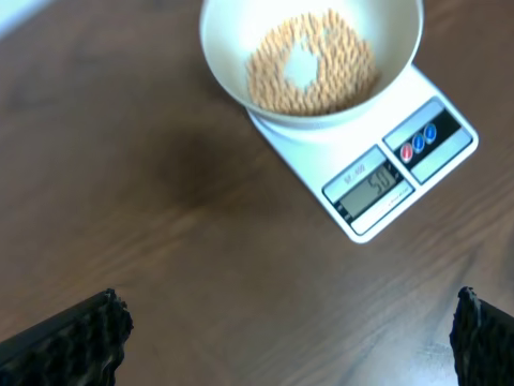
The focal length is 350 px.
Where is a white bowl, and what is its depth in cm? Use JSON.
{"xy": [237, 20], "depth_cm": 31.0}
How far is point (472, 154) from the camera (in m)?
0.34
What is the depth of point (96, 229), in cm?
34.8
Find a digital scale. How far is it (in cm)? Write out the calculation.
Position in the image: (369, 162)
Edges: (303, 181), (425, 78)
Size in the image = sqrt((425 - 303)**2 + (181 - 78)**2) = 160 px
Physical size ~ 15.5 cm
Distance = focal length * physical size / size in the image = 350 * 15.5 / 160 = 33.9 cm
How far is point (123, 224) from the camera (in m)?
0.35
